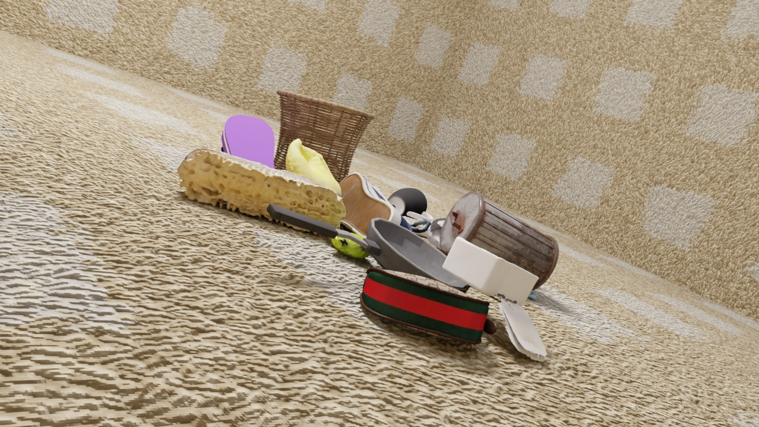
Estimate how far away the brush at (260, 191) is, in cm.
87.1
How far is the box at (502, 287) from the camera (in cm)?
74.1
